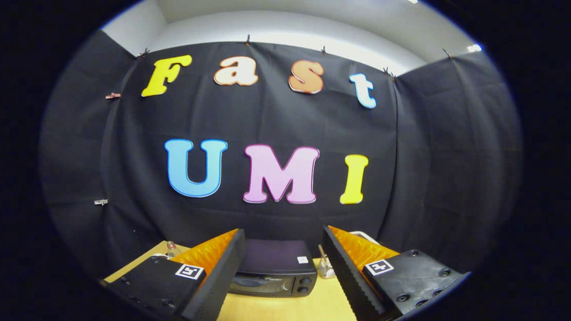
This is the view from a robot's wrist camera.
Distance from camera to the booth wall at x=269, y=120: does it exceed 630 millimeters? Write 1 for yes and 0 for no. 1
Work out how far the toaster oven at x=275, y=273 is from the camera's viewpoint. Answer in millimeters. Estimated at 358 millimeters.
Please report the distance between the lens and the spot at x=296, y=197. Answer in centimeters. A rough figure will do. About 81 centimeters.
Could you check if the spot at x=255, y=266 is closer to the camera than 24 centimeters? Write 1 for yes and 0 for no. 0
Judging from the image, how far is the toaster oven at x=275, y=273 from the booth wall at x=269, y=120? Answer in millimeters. Around 766 millimeters.
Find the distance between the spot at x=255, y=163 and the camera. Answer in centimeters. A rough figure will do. The camera is 79 centimeters from the spot at x=255, y=163.
